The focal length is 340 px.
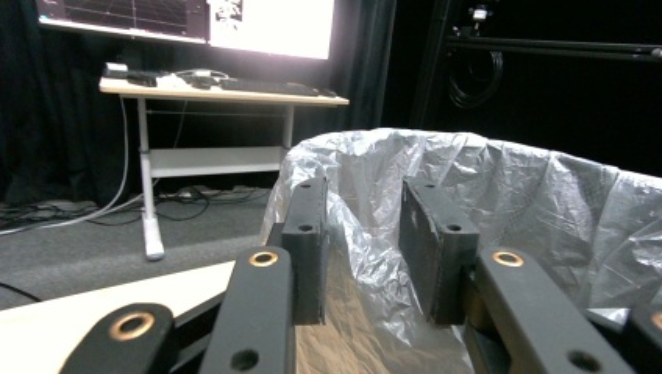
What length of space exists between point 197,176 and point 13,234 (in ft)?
2.791

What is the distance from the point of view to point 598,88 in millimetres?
949

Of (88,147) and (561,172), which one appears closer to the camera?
(561,172)

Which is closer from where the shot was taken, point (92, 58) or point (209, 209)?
point (92, 58)

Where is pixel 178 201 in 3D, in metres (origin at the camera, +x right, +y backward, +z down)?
(-0.892, -1.976, 0.083)

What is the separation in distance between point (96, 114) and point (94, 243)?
2.059 feet

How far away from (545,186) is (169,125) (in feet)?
6.142

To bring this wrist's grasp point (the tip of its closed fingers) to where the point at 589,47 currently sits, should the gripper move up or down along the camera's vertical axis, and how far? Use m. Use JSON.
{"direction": "up", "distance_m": 0.392}

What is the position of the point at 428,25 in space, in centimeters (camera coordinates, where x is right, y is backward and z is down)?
(37.6, -130.7, -62.9)

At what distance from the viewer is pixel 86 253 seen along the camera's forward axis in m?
1.460

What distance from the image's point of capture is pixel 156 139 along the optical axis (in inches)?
69.98

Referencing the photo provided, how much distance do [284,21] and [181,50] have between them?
1.758 ft

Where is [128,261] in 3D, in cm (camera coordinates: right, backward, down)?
(-87.1, -144.8, 31.6)

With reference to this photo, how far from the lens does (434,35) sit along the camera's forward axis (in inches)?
51.41

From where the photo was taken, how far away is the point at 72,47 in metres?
1.526

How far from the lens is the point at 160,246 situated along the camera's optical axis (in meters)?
1.504

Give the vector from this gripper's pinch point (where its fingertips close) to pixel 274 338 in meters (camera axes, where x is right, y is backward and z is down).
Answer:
(-0.018, 0.064, 0.015)

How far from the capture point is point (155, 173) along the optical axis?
1.670m

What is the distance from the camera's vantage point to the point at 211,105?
1.805m

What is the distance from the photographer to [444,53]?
1.326m

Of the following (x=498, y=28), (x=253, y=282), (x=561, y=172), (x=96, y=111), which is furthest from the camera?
(x=96, y=111)

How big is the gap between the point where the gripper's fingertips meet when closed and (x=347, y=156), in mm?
107

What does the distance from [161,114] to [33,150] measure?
62.5 cm

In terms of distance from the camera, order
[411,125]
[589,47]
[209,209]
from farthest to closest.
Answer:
[209,209]
[411,125]
[589,47]

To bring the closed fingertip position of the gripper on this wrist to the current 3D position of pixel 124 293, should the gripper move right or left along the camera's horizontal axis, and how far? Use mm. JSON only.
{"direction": "left", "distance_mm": 274}

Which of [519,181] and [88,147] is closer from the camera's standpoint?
[519,181]

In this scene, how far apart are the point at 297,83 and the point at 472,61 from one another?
968 millimetres
